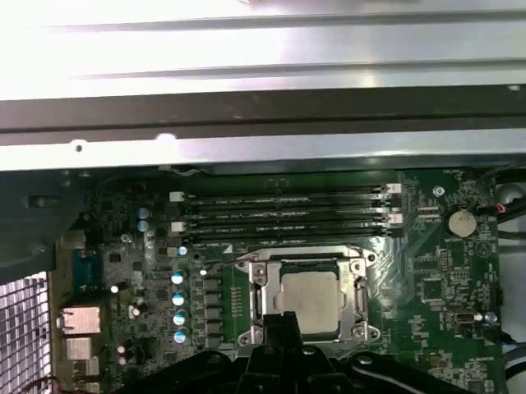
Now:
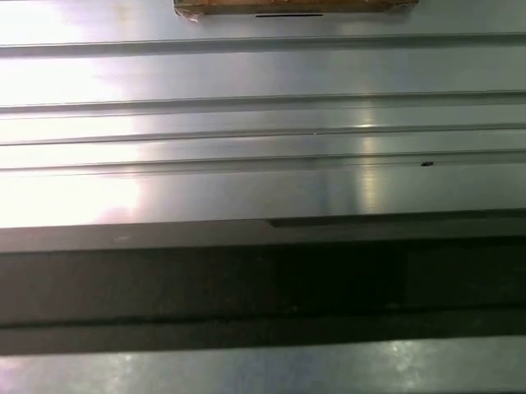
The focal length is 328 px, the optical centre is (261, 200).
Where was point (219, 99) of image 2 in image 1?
[265, 67]
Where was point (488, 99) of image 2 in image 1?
[486, 66]
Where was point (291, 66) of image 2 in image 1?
[324, 39]
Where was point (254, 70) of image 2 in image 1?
[294, 42]
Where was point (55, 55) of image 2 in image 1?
[130, 30]
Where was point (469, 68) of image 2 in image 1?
[471, 40]
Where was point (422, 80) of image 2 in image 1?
[432, 51]
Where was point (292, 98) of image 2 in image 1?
[325, 65]
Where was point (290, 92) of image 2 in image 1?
[323, 60]
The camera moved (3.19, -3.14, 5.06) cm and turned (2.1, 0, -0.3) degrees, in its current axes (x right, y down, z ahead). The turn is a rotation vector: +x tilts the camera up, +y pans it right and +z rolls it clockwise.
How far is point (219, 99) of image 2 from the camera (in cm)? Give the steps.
Same point in image 1: (265, 67)
Lens distortion: small
Without the rotation = (265, 67) rotated by (-2.1, 0, 0.3) degrees = (266, 81)
Disparity in x = 266 − 219 = 47 px
Pixels from centre = 266 − 261 = 5 px
Depth = (focal length × move right − pixels from centre × move ahead) ÷ disparity = (328 × 3.19 − 5 × 5.06) ÷ 47 = (1046.32 − 25.3) ÷ 47 = 1021.02 ÷ 47 = 21.7 cm
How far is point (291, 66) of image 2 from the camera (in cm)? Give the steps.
Same point in image 1: (324, 39)
Lens distortion: small
Without the rotation = (324, 39) rotated by (-2.1, 0, 0.3) degrees = (324, 54)
Disparity in x = 324 − 291 = 33 px
Pixels from centre = 324 − 261 = 63 px
Depth = (focal length × move right − pixels from centre × move ahead) ÷ disparity = (328 × 3.19 − 63 × 5.06) ÷ 33 = (1046.32 − 318.78) ÷ 33 = 727.54 ÷ 33 = 22.0 cm
